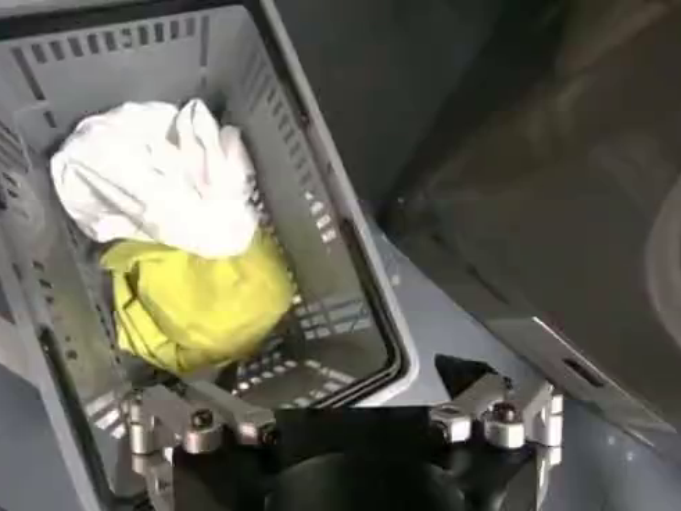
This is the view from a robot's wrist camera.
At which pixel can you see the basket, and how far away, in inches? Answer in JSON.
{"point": [10, 82], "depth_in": 16.2}
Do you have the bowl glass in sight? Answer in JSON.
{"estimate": false}
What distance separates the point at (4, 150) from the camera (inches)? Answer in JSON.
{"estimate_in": 16.2}
